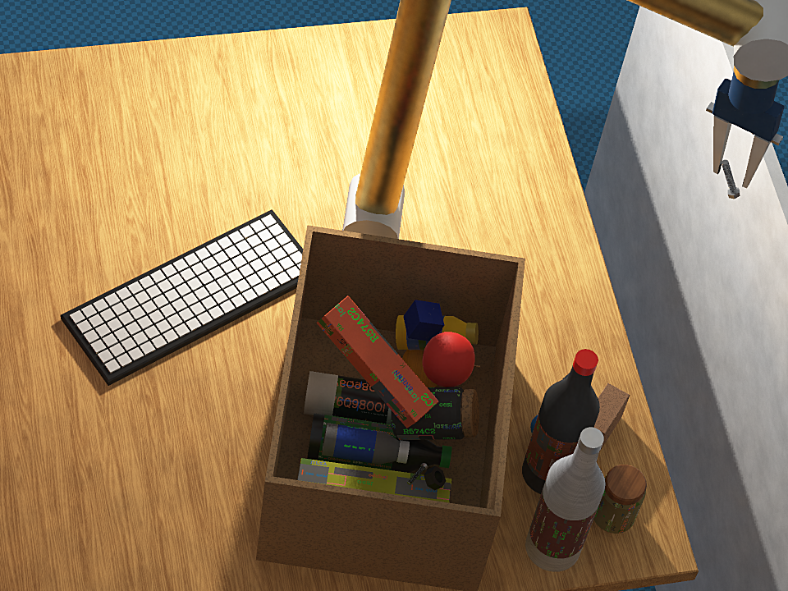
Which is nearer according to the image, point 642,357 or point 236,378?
point 236,378

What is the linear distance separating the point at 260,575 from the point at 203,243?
0.542 m

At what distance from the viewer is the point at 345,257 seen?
3.045m

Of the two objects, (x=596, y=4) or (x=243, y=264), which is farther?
(x=596, y=4)

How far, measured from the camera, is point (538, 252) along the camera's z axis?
3.293 m

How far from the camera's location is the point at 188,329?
10.286ft

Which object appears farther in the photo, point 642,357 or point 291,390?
point 642,357

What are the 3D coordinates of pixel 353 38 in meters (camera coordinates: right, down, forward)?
(-0.064, -0.403, 3.482)

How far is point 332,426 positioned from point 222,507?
189mm

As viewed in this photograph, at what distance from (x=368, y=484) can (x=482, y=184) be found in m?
0.615

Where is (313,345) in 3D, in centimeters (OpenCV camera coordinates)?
(-11.4, 7.2, 315.8)

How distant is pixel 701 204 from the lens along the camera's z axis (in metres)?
3.447

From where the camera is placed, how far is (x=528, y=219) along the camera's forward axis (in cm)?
332.4

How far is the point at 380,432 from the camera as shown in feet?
9.784

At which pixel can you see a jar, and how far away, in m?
(444,417), 2.945 m

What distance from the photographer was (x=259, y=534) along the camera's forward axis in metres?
2.905

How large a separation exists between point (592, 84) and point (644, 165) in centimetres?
85.3

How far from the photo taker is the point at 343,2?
4579mm
